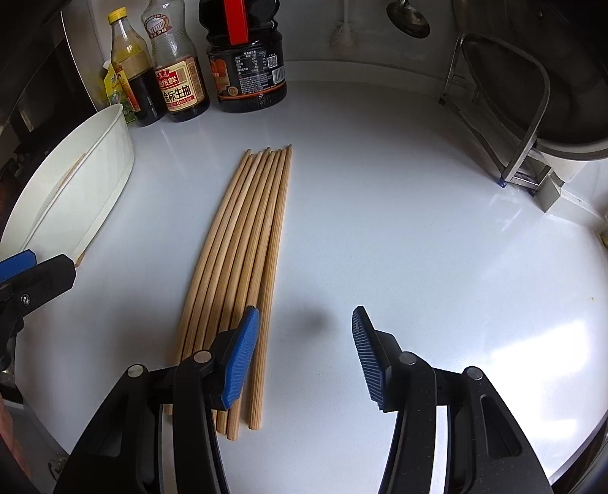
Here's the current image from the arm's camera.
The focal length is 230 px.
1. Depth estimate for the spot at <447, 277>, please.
Approx. 14.9 centimeters.
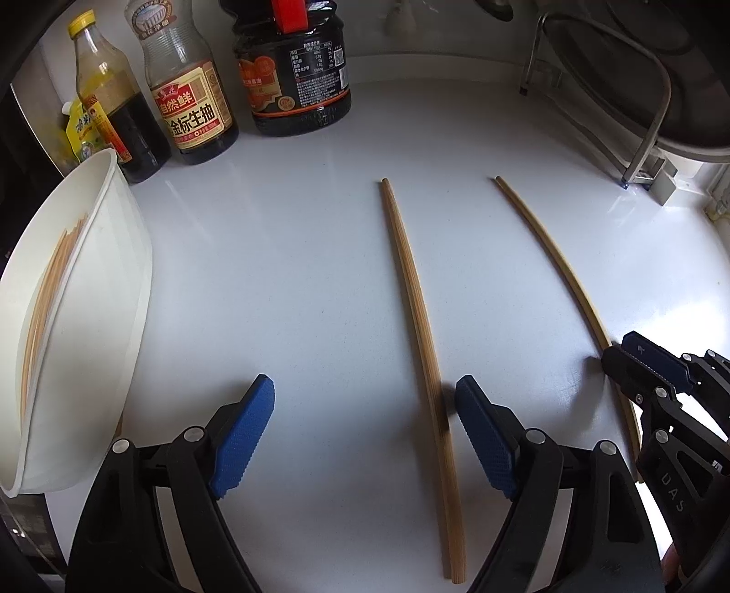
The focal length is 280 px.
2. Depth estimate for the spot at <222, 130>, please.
Approx. 20.4 centimeters.
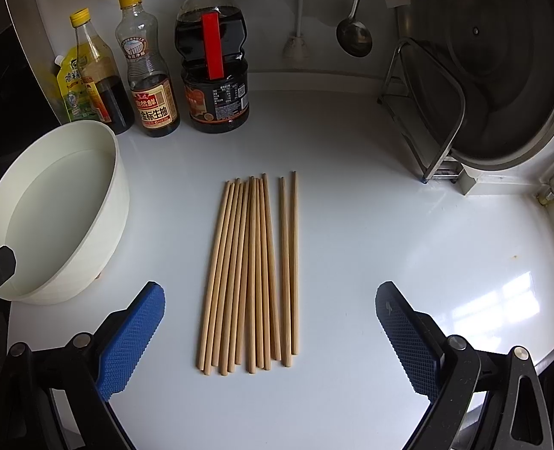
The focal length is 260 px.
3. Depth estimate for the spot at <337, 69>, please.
Approx. 44.6 centimeters.
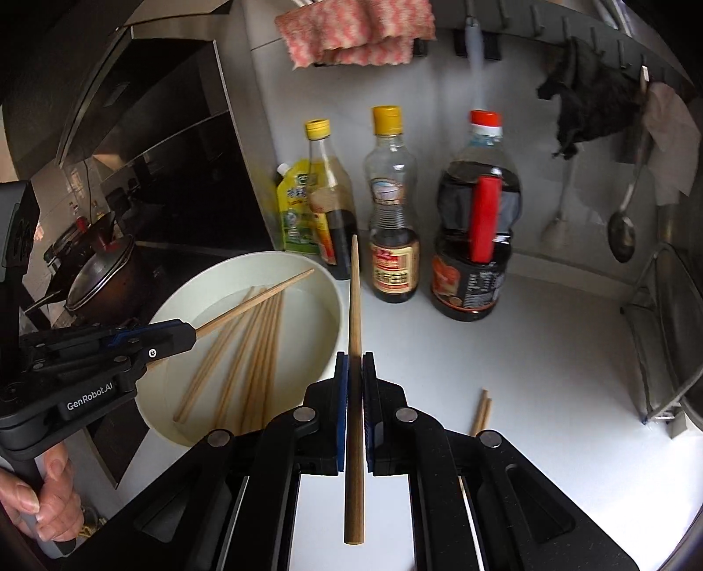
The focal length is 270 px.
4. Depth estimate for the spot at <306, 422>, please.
Approx. 7.4 centimeters.
